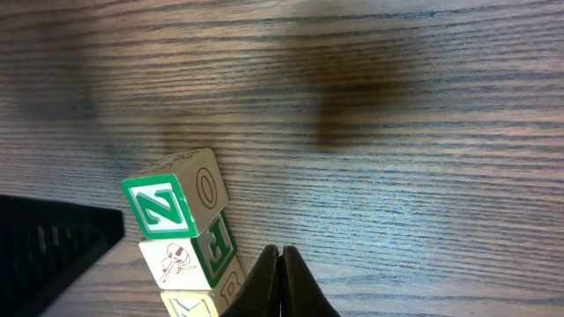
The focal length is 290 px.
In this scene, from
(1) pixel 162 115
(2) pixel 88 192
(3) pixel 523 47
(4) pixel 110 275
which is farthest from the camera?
(4) pixel 110 275

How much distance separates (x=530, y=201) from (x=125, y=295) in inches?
9.54

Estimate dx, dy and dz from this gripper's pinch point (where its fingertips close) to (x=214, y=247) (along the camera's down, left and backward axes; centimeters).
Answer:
(0.9, 3.1, -4.3)

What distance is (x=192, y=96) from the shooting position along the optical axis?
13.1 cm

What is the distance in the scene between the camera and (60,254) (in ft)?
0.38

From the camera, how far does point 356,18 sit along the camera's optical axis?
0.10 metres

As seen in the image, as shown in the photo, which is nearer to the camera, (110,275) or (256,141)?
(256,141)

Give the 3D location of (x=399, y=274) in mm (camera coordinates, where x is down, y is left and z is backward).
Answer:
(56, -57, -135)

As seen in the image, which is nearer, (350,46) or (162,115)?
(350,46)

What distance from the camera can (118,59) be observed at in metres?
0.13

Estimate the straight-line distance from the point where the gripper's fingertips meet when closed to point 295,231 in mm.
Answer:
48

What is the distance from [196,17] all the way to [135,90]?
0.05 metres

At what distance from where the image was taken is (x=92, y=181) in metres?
0.17

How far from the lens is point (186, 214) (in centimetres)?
11.7

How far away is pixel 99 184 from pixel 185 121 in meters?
0.08

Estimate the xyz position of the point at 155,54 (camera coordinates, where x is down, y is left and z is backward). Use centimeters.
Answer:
(-4.6, 5.6, -12.8)

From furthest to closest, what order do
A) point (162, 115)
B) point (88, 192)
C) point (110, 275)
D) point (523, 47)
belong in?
1. point (110, 275)
2. point (88, 192)
3. point (162, 115)
4. point (523, 47)

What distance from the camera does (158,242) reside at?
0.13 m

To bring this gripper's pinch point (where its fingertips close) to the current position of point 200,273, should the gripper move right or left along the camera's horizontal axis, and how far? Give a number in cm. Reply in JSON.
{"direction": "left", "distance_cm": 3.5}

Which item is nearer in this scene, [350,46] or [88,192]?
[350,46]

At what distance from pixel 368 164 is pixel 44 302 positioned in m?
0.14

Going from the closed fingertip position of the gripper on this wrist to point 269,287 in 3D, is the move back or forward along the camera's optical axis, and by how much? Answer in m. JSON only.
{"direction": "back", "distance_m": 0.029}

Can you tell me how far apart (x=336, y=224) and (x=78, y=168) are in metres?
0.15

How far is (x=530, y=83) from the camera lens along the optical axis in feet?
0.31

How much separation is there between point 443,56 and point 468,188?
53mm

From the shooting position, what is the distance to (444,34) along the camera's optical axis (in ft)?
0.31

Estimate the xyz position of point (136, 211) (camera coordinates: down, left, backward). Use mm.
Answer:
(24, 62, -124)
